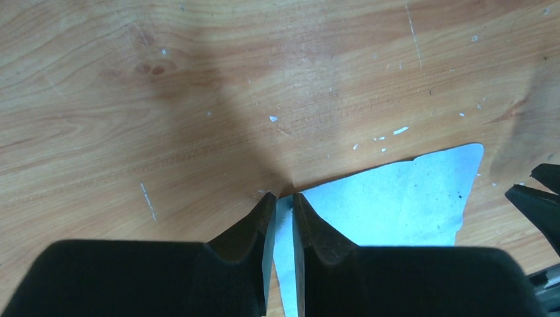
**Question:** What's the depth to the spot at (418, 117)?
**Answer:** 15.0 cm.

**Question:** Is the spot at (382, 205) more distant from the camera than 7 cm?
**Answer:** Yes.

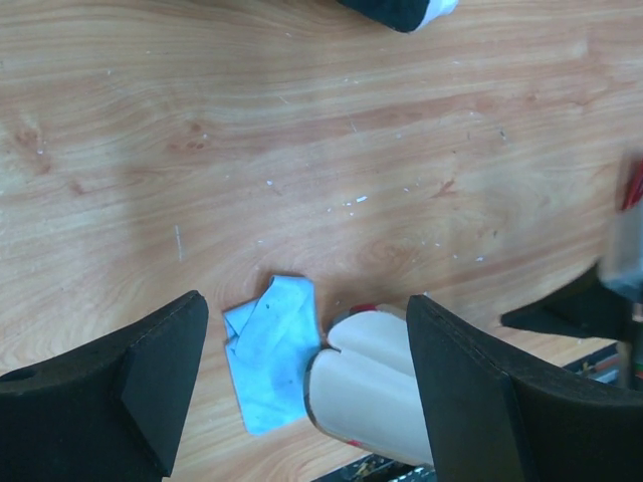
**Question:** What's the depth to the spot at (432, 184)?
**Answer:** 34.1 cm.

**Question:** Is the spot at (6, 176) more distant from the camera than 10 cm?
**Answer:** Yes.

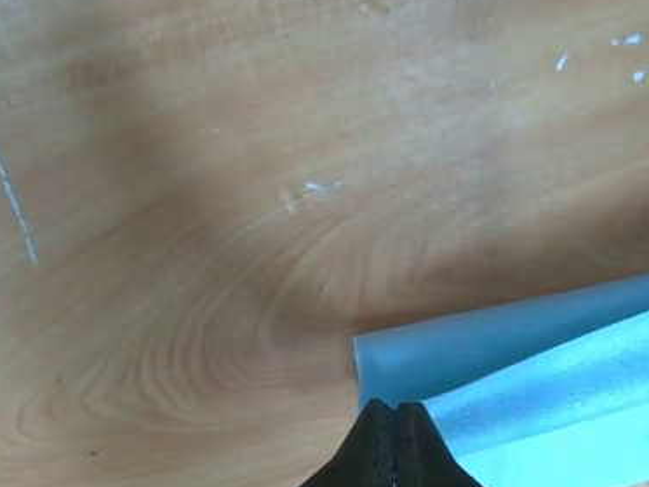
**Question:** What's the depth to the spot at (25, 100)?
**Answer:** 13.3 cm.

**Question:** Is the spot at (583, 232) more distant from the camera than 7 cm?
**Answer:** Yes.

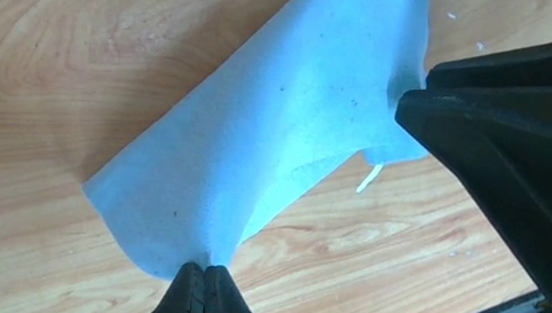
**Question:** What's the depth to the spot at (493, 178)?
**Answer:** 17.4 cm.

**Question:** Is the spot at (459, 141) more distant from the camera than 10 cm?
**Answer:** Yes.

